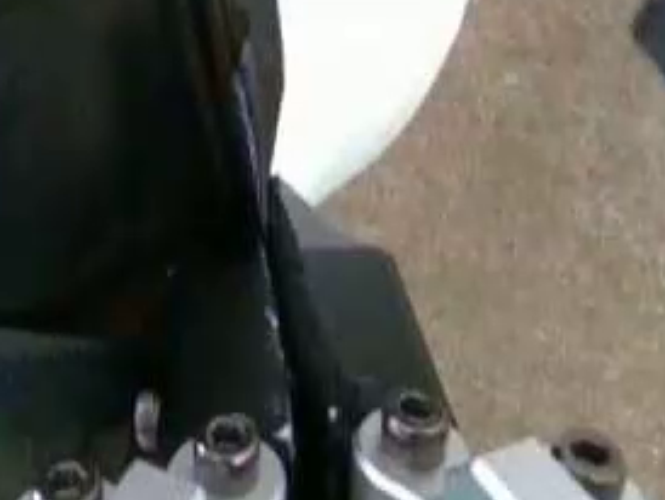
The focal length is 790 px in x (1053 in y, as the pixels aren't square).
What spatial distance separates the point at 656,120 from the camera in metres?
0.423

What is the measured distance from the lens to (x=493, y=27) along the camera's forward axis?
17.95 inches

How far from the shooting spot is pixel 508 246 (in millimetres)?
429

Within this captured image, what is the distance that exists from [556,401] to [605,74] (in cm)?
13.0

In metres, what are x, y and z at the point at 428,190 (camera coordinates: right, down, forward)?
(0.049, -0.025, 0.447)

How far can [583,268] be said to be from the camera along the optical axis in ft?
1.370

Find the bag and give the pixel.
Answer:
(251,222)

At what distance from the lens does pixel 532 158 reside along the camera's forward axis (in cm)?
43.5

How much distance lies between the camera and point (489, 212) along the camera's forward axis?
436 mm

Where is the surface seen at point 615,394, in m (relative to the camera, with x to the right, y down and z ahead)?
(0.128, 0.050, 0.401)

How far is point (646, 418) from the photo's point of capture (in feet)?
1.295

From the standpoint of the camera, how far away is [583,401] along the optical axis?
0.404 metres

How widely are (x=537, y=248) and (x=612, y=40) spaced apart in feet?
0.299
